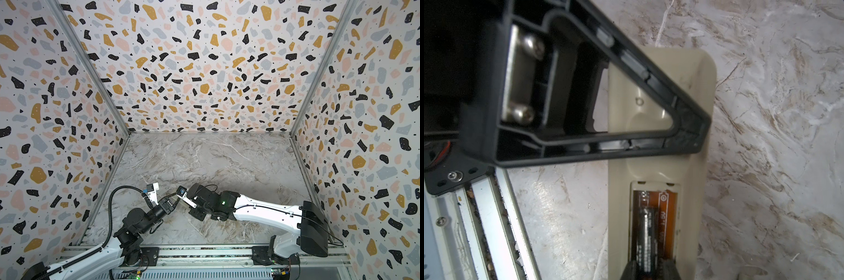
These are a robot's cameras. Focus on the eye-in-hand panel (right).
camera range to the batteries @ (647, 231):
91 mm
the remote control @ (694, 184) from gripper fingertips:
47 mm
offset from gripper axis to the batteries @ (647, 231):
0 mm left / 19 mm up
